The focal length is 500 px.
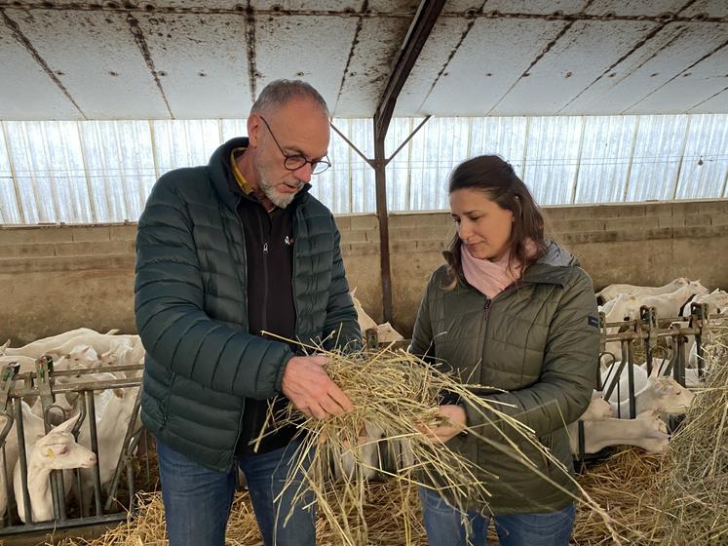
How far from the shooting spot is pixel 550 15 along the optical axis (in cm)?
461

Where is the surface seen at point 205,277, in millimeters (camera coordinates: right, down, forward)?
(-500, 14, 1560)

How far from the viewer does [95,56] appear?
4859 millimetres

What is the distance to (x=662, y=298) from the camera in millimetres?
7172

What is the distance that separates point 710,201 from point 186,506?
1054cm

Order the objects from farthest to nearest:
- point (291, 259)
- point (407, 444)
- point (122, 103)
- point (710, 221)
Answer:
point (710, 221) → point (122, 103) → point (291, 259) → point (407, 444)

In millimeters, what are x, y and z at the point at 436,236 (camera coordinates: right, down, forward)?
(1237, -627, 8492)

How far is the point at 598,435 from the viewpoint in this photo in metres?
3.65

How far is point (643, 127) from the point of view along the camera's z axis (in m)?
9.10

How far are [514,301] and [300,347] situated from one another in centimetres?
76

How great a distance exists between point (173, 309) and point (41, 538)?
8.88ft

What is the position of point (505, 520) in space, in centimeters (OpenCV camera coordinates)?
(49, 86, 173)

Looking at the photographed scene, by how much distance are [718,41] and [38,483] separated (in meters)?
7.52

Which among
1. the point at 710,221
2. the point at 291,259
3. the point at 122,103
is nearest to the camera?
the point at 291,259

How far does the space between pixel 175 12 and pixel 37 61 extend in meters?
1.83

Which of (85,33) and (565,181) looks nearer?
(85,33)

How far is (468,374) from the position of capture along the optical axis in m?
1.74

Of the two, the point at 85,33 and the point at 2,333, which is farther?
the point at 2,333

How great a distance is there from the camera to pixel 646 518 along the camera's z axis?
9.78ft

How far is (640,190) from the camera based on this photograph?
31.7 ft

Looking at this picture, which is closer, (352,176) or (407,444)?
(407,444)

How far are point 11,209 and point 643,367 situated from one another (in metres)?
9.11

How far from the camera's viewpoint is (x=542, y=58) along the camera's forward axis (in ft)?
18.1
